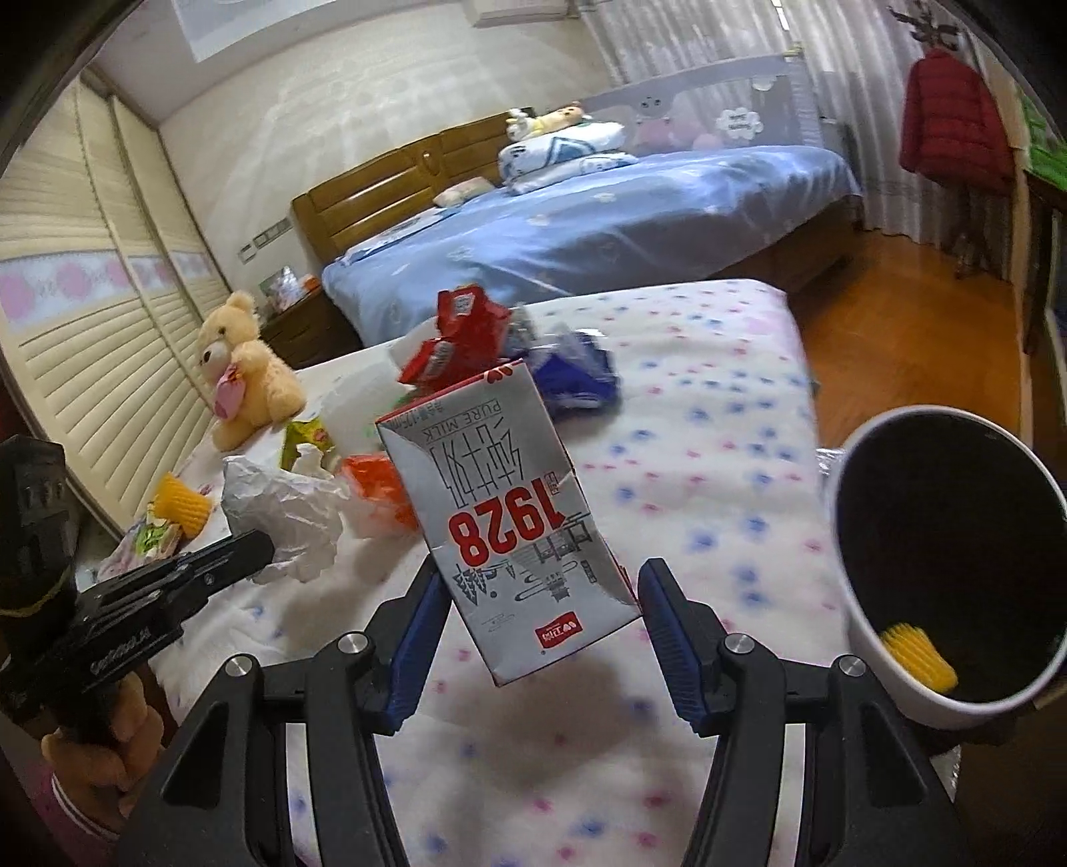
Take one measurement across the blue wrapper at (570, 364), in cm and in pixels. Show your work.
Actual span: about 4.7 cm
Endpoints: (559, 335), (588, 410)
Span in pixels = sqrt((588 - 559)^2 + (410 - 335)^2) = 80 px
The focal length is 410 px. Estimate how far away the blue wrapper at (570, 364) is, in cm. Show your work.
Depth = focal length * actual span / span in pixels = 410 * 4.7 / 80 = 24.1 cm
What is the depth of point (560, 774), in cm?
11.1
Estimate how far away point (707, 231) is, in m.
0.69
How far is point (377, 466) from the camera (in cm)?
19.8
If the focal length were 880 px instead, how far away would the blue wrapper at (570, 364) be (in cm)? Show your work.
Depth = focal length * actual span / span in pixels = 880 * 4.7 / 80 = 51.7 cm
